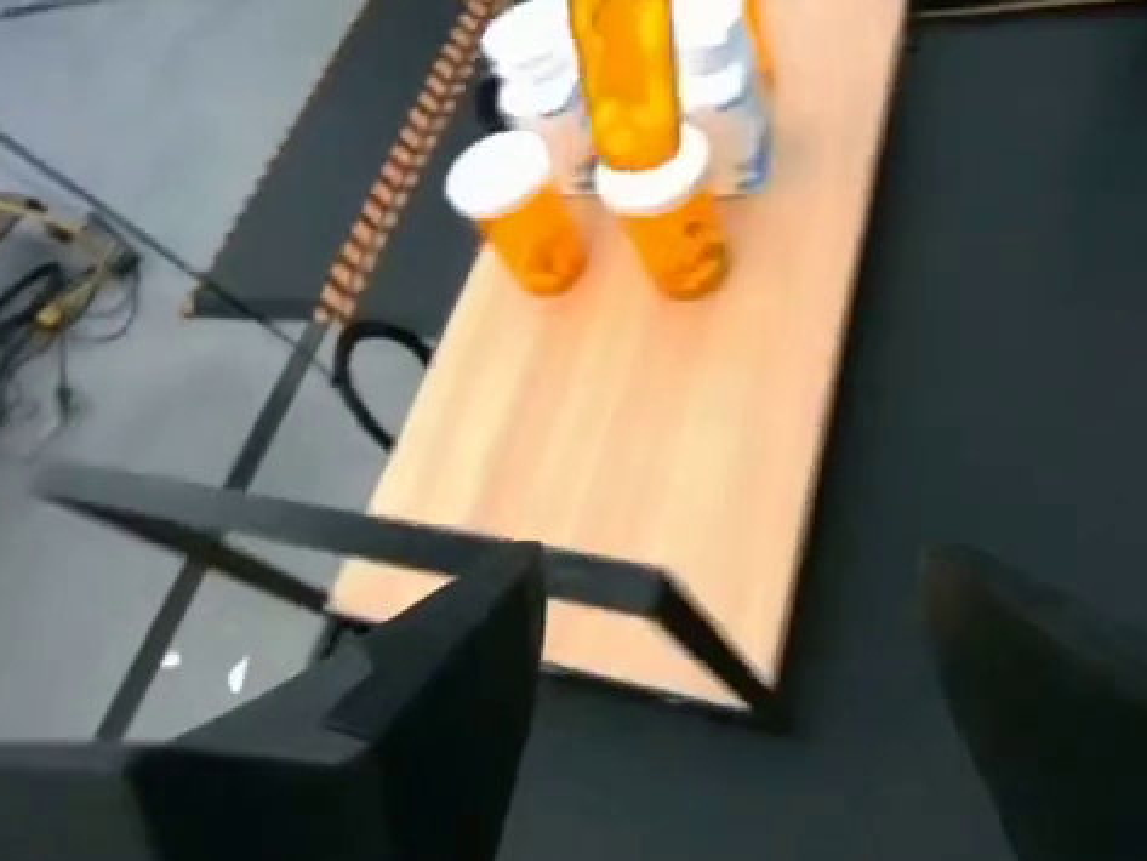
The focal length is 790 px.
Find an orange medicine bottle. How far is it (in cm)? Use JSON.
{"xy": [626, 47], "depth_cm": 25.6}
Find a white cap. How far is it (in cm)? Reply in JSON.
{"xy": [500, 173], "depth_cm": 34.0}
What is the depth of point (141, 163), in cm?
238.1
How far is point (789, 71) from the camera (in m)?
0.41
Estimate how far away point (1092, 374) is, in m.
0.34
